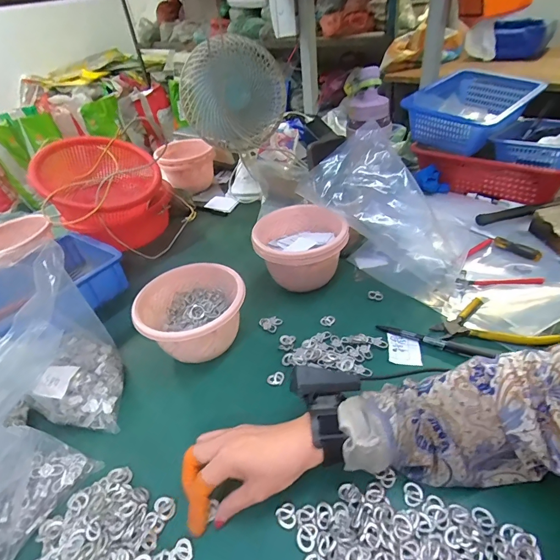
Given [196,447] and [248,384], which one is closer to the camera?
[196,447]

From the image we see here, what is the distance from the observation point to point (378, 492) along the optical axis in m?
0.360

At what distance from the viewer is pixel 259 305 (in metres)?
0.593

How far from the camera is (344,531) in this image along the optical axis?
1.091 ft

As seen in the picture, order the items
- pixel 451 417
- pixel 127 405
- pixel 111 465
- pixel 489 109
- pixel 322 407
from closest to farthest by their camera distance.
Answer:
pixel 451 417
pixel 322 407
pixel 111 465
pixel 127 405
pixel 489 109

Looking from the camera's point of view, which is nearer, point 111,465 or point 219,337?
point 111,465

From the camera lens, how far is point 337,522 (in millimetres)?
340

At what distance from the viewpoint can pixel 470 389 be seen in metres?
0.348

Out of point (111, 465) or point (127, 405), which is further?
point (127, 405)

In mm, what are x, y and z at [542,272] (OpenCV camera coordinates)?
(414, -12, 589)

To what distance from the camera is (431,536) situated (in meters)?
0.329

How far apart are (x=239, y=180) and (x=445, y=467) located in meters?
0.748

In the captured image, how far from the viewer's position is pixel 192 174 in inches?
37.81

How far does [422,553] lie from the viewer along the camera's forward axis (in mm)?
316

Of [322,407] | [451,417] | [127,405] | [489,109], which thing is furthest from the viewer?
[489,109]

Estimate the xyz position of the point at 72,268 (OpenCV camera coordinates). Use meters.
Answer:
(-0.411, -0.023, 0.742)

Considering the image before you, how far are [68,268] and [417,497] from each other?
70.7cm

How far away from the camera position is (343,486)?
0.371 m

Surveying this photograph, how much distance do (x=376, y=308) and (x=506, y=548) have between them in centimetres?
32.4

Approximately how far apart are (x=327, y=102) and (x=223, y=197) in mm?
1987

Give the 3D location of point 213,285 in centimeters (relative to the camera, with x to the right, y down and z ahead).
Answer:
(-10.1, 0.9, 57.2)

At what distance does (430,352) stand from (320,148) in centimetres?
37.2

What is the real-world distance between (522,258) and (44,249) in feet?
2.275
